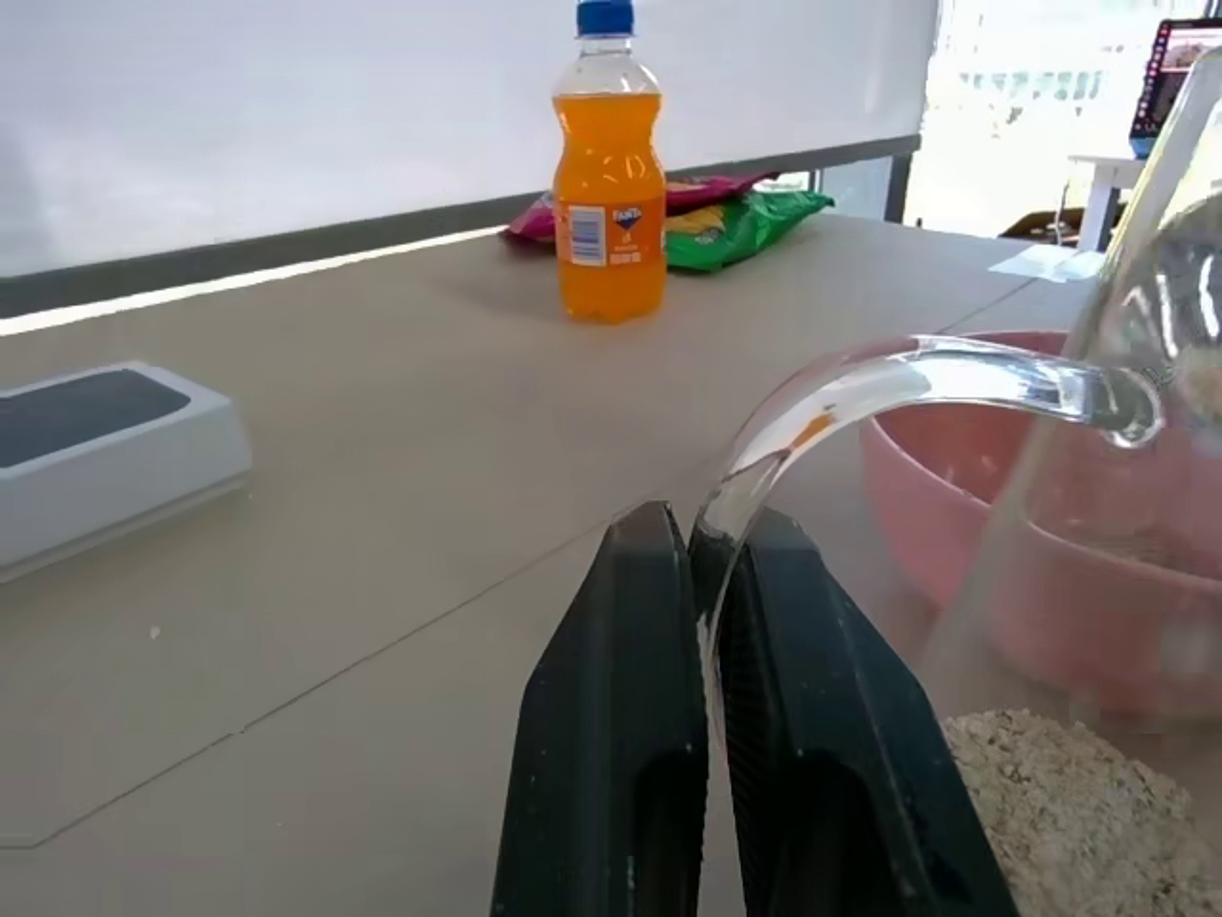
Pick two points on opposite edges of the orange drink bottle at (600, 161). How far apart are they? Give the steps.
True size ≈ 5.5 cm
Edges: (560, 161), (659, 161)
Apparent size = 659 - 560 = 99 px
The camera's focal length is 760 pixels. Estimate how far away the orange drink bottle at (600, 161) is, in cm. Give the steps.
Depth = focal length × true size / apparent size = 760 × 5.5 / 99 = 42.2 cm
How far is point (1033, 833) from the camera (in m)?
0.126
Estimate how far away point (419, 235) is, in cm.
77.5
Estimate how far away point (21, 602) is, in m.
0.220
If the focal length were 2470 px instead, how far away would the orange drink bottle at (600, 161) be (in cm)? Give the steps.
Depth = focal length × true size / apparent size = 2470 × 5.5 / 99 = 137.2 cm
